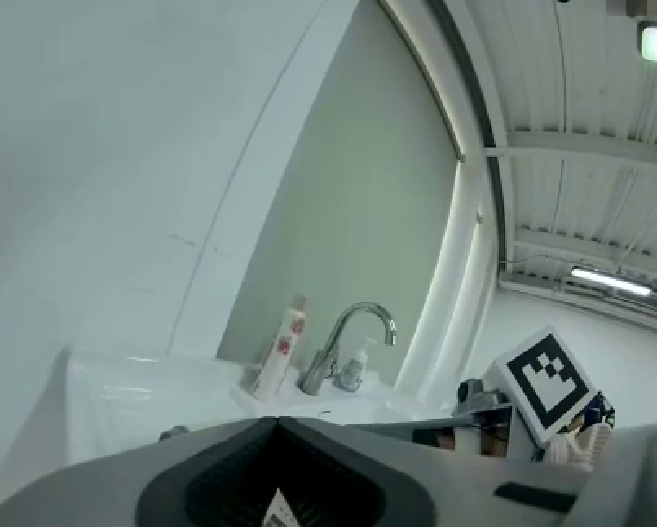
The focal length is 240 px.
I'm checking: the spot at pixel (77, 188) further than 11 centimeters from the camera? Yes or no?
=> yes
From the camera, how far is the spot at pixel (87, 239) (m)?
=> 0.234
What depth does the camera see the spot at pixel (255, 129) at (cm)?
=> 41.8
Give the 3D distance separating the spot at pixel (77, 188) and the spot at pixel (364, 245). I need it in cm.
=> 89.6
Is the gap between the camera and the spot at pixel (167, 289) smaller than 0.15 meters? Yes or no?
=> no
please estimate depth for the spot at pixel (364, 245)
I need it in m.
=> 0.986
